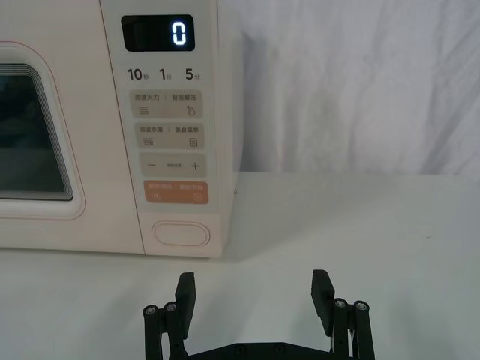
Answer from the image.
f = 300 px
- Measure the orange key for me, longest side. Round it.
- 2 in
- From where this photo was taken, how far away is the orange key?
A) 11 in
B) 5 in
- A
